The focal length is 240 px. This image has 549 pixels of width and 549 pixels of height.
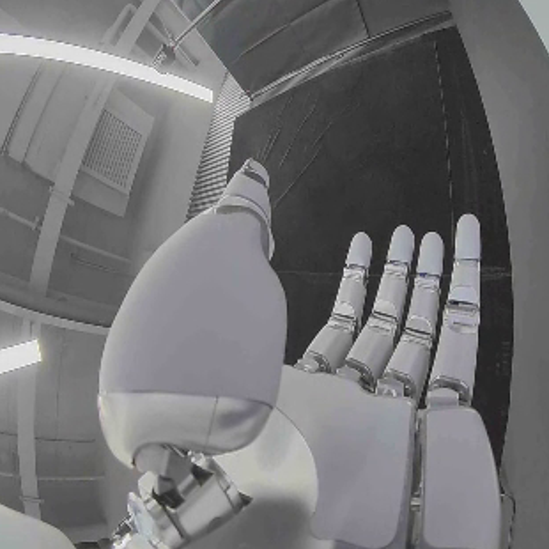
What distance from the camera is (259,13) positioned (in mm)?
907

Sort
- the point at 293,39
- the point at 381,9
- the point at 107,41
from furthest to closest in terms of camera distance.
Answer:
the point at 107,41
the point at 293,39
the point at 381,9

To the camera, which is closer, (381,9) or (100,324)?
(381,9)

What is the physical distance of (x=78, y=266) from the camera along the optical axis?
1.487 metres

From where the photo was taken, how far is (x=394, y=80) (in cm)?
72.5

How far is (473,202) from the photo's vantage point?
554 millimetres

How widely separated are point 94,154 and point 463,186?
2.245 m

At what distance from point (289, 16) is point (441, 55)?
0.729 meters

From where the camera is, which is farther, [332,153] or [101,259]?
[101,259]

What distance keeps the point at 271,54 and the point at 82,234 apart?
1.673 metres

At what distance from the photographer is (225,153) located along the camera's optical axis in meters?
1.407

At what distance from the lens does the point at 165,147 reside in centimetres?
191.7

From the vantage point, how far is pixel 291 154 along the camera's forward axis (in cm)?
99.8

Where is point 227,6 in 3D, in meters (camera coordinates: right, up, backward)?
(-0.257, 1.076, -0.896)

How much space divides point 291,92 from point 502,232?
103.7cm

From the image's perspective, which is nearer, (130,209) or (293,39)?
(293,39)

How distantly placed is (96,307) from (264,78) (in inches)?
70.66

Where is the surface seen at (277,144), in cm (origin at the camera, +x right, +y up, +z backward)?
(1.0, 49.0, -106.4)

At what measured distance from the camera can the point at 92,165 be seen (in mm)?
1485

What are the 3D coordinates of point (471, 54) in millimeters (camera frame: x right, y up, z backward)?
(458, 389, -338)

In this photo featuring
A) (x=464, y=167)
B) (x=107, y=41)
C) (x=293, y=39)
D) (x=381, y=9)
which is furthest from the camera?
(x=107, y=41)

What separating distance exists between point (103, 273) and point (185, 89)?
128.4 centimetres

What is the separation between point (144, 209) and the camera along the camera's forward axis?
188.3cm
